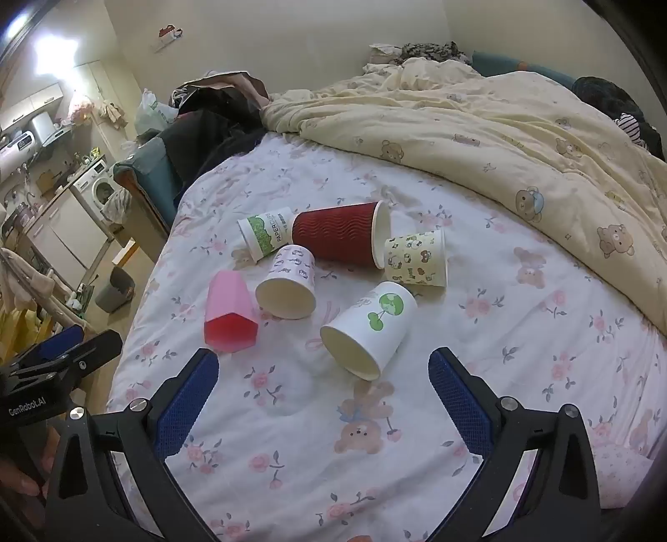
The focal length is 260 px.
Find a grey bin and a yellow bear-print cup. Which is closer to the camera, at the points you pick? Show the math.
Grey bin: at (119, 290), depth: about 115.7 cm
Yellow bear-print cup: at (415, 258), depth: about 26.4 cm
Compare the depths: 26.4 < 115.7
Closer: yellow bear-print cup
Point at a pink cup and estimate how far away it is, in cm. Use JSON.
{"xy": [230, 320], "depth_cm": 26.4}
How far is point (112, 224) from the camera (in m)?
0.836
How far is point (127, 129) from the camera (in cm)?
206.2
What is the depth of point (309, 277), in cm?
29.0
